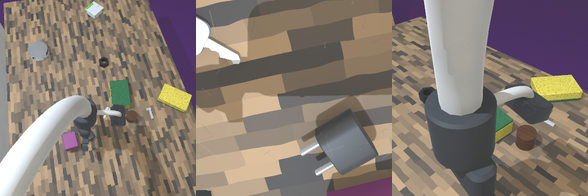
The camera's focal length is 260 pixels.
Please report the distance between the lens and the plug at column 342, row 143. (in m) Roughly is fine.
0.16 m
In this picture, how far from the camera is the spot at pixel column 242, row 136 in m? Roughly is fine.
0.19 m
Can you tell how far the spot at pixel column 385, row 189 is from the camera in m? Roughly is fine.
0.18 m
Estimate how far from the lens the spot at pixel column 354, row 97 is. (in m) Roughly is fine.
0.17 m
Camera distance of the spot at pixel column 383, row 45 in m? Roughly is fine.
0.16 m
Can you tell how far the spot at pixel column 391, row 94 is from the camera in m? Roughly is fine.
0.17 m
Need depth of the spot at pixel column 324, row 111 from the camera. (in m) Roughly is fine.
0.18 m
